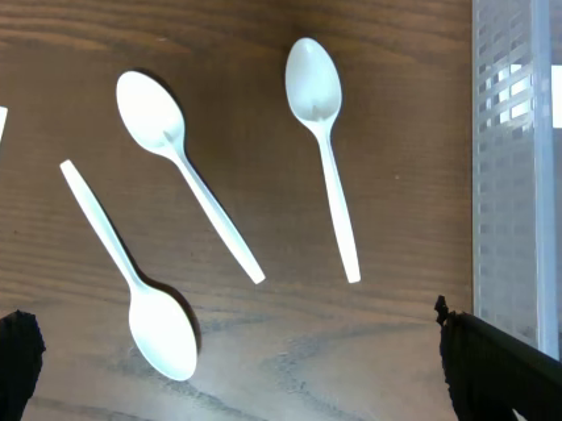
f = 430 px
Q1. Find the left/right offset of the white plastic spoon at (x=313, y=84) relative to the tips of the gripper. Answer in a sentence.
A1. That's 0.05 metres to the right.

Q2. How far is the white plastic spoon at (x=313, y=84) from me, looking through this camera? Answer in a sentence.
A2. It's roughly 0.29 metres from the lens.

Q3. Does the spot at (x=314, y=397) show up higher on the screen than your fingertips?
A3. No.

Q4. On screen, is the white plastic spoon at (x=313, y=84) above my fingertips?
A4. Yes.

